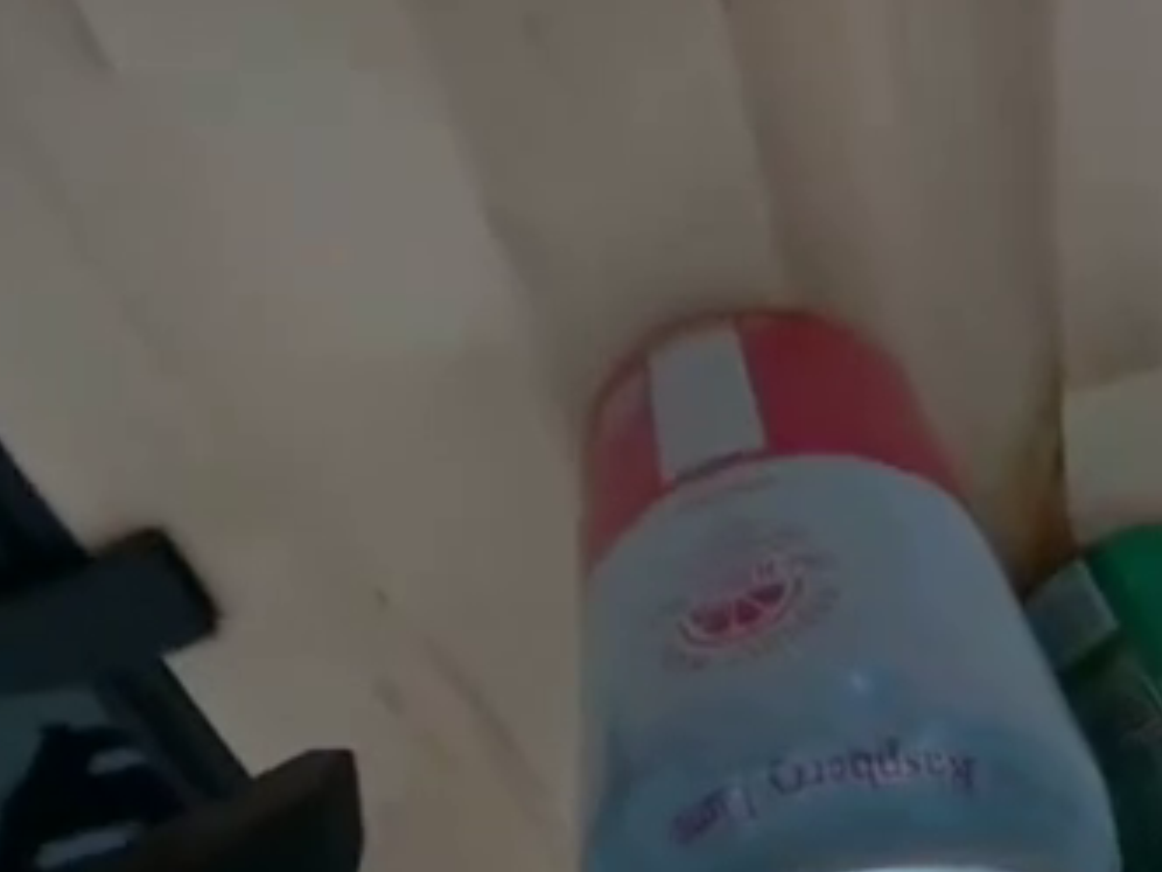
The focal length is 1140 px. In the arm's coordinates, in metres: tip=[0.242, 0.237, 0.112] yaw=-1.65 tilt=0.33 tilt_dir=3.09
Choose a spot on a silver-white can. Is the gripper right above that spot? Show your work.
Silver-white can: at (824, 765)
Going straight down, the gripper lands at: (706, 398)
Offset right in the picture ≈ 0.008 m
Offset up in the picture ≈ -0.004 m
Picture right, in the arm's axes = (cos(yaw), sin(yaw)) = (cos(-1.65), sin(-1.65)) = (-0.079, -0.997)
Picture up, in the arm's axes = (-sin(yaw), cos(yaw)) = (0.997, -0.079)
Move = offset right · picture right + offset up · picture up = 0.008 · (-0.079, -0.997) + (-0.004) · (0.997, -0.079) = (-0.005, -0.008) m
Goal = tip + move = (0.242, 0.237) + (-0.005, -0.008) = (0.237, 0.229) m
Distance to move = √((-0.005)² + (-0.008)²) = 0.009 m
Lined up (within 0.02 m)? 0.009 < 0.02, so yes
